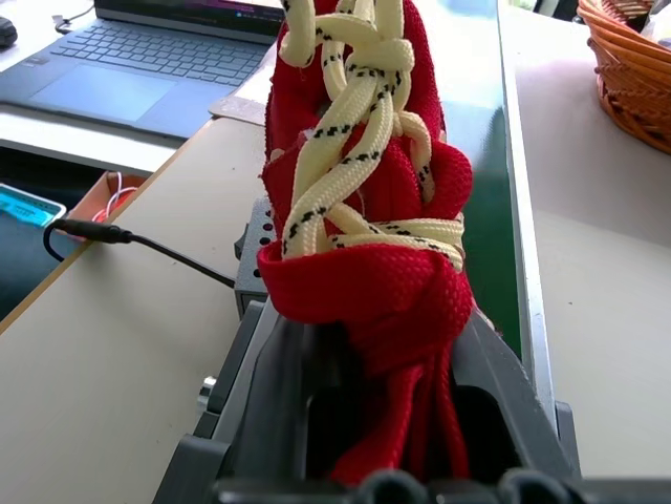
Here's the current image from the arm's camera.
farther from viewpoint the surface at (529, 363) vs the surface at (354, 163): the surface at (529, 363)
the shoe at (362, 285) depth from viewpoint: 2 inches
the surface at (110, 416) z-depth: 7 inches
